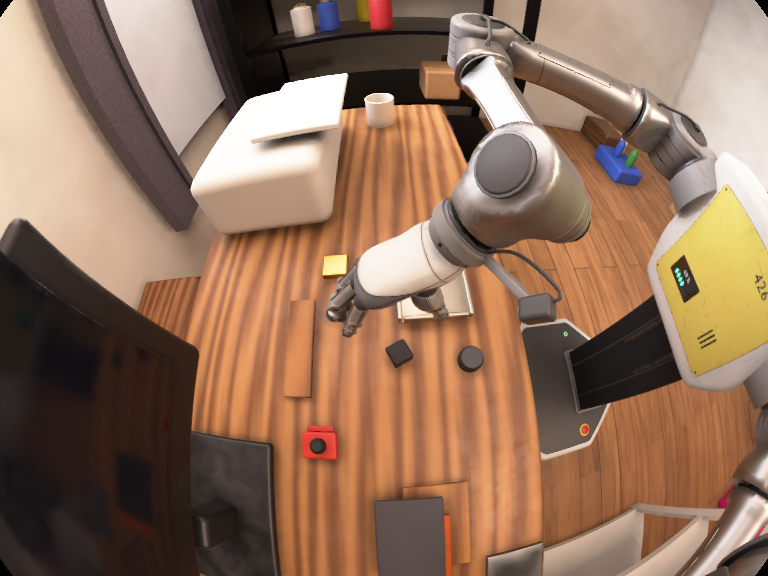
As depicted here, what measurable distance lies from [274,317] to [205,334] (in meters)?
0.164

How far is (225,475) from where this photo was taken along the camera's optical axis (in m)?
0.348

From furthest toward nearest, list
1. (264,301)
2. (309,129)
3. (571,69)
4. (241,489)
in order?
(264,301) > (309,129) > (241,489) > (571,69)

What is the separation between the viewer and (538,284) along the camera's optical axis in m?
1.356

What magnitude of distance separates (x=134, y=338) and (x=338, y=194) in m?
0.546

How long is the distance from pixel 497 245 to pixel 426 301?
3.41 inches

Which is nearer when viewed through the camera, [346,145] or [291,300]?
[291,300]

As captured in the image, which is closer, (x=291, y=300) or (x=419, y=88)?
(x=291, y=300)

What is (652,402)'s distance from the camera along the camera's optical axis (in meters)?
0.961

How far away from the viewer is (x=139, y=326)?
9.08 inches

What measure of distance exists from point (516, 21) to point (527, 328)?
232.4cm

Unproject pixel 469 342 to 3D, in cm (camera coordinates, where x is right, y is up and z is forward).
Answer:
(14.7, -9.4, 46.6)

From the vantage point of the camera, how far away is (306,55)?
164.6 centimetres

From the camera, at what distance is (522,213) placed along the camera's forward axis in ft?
0.522

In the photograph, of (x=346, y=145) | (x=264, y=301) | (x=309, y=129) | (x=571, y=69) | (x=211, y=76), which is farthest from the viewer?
(x=211, y=76)

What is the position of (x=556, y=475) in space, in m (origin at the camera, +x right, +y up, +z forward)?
(0.762, -0.828, 0.894)

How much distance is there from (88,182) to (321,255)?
0.980 meters

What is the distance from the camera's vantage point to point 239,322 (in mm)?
506

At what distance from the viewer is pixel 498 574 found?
0.837 feet

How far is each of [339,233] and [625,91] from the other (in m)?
0.610

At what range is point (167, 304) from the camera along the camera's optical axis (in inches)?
33.92

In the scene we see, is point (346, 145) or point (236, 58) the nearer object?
point (346, 145)

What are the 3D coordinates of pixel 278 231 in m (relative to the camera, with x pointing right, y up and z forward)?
(-0.243, 0.130, 0.613)
